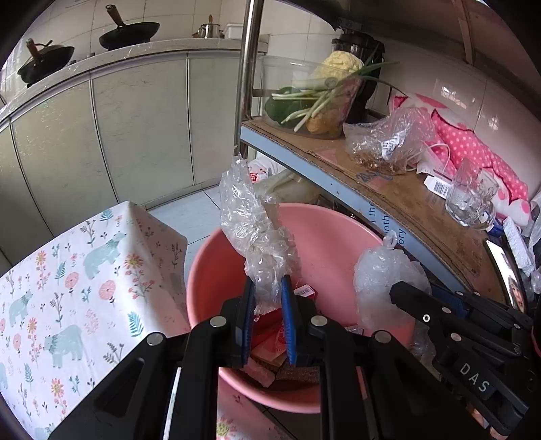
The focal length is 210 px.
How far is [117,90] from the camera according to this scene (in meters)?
0.478

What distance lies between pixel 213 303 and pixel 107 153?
81.2cm

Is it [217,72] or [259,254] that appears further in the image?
[217,72]

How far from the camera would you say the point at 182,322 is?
6.16 inches

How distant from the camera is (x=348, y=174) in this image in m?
0.286

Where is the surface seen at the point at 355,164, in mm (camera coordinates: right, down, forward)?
(142, -107, 308)

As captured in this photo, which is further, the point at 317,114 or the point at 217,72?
the point at 217,72

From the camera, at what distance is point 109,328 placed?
12.8cm

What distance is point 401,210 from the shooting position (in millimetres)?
234

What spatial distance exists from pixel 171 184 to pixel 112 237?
811mm

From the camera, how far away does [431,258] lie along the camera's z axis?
0.697ft

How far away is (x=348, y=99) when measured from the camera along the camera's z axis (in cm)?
33.7

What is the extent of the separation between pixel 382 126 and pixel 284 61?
0.212 meters

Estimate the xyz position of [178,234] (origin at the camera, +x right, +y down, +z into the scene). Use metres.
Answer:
(-0.153, 0.007, 0.329)

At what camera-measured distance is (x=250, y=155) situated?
1098mm

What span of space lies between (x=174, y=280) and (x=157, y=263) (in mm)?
40

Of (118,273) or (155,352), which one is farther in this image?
(118,273)

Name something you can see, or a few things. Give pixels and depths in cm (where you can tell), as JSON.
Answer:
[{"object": "pink basin", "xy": [338, 237], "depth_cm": 26.3}, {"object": "floral tablecloth", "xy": [68, 288]}, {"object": "crumpled clear plastic wrap", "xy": [250, 217]}]
